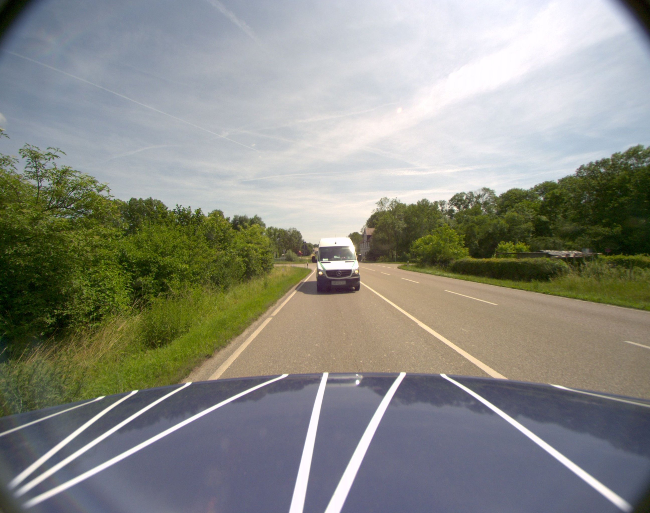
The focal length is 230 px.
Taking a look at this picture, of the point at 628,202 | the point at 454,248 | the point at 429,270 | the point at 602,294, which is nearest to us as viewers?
the point at 602,294

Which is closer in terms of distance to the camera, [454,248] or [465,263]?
[465,263]

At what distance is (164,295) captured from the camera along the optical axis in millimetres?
7820

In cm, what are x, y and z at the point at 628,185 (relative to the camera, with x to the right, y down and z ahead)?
(4741, -1160, 3585)

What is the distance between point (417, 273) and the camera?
21586 millimetres

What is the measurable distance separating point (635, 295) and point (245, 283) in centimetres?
1799

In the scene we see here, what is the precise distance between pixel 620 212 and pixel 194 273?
58892 millimetres

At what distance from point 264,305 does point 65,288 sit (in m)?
4.47

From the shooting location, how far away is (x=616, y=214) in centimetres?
3635

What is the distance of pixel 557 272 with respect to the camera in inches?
477

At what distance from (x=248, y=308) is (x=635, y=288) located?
1412 centimetres

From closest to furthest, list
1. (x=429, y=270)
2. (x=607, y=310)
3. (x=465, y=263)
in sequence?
1. (x=607, y=310)
2. (x=465, y=263)
3. (x=429, y=270)

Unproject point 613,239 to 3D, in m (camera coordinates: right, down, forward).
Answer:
(42.43, -2.92, 33.77)

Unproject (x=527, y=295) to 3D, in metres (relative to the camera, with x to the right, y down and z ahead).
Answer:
(8.56, 1.55, 9.71)

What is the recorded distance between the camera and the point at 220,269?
12.5 meters

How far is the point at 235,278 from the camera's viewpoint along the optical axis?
43.4ft

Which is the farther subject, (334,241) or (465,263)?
(465,263)

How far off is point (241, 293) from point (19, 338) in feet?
24.6

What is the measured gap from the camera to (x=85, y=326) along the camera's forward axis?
16.0 ft

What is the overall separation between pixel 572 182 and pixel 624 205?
12.1 meters

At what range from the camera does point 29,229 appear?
3.49 metres

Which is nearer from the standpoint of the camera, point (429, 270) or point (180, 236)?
point (180, 236)

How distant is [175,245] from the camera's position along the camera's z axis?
9115 millimetres
